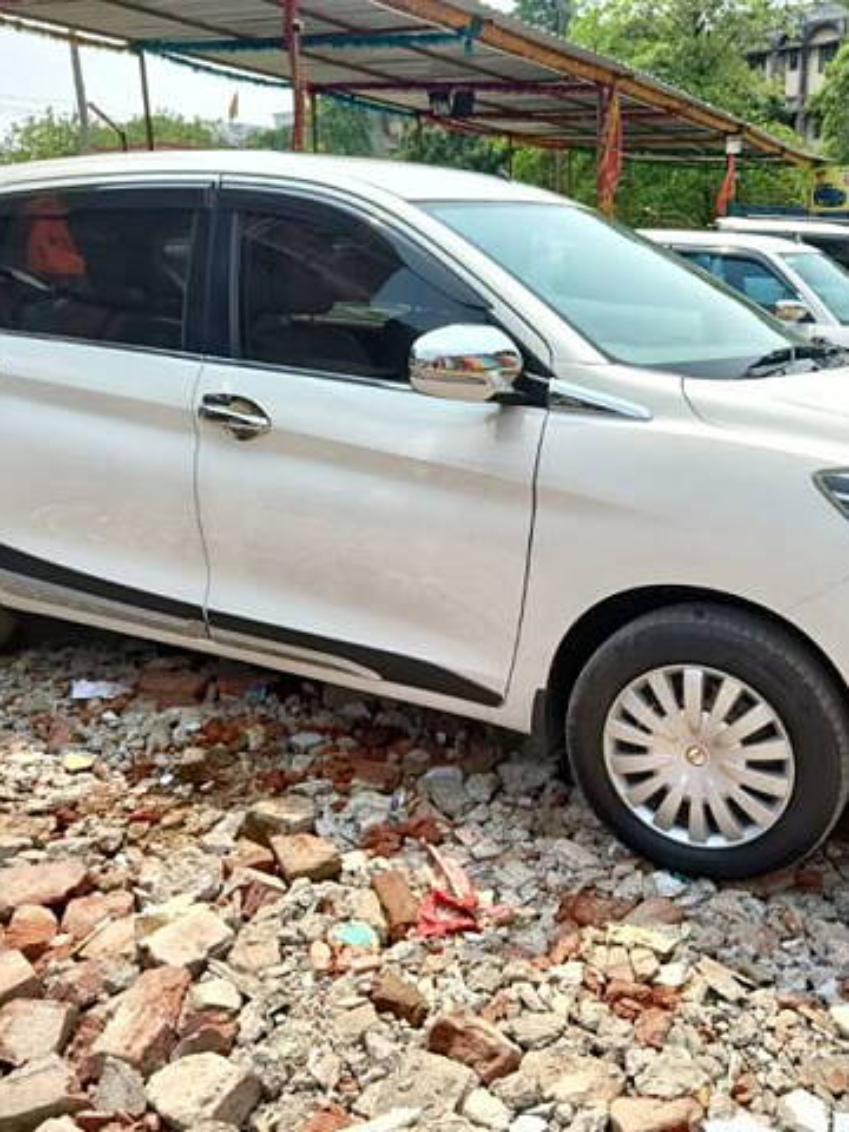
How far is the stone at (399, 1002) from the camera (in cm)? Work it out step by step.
Edge pixels: (371, 983), (430, 1010)
Actual size ~ 14.4 cm
Size in pixels = sqrt((430 - 371)**2 + (1010 - 983)**2) = 65 px
Focal length ~ 1170 px
Depth = focal length * actual size / size in pixels = 1170 * 14.4 / 65 = 259.2 cm
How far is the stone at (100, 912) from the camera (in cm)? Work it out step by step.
Edge pixels: (61, 931), (129, 892)
Actual size ~ 19.7 cm
Size in pixels = sqrt((129 - 61)**2 + (931 - 892)**2) = 78 px
Depth = focal length * actual size / size in pixels = 1170 * 19.7 / 78 = 295.5 cm
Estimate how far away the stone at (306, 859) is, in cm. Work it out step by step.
Edge pixels: (273, 856), (341, 856)
Actual size ~ 18.3 cm
Size in pixels = 341 - 273 = 68 px
Depth = focal length * actual size / size in pixels = 1170 * 18.3 / 68 = 314.9 cm
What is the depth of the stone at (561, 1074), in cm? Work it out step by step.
Edge pixels: (503, 1081), (622, 1079)
Actual size ~ 24.6 cm
Size in pixels = sqrt((622 - 503)**2 + (1081 - 1079)**2) = 119 px
Depth = focal length * actual size / size in pixels = 1170 * 24.6 / 119 = 241.9 cm
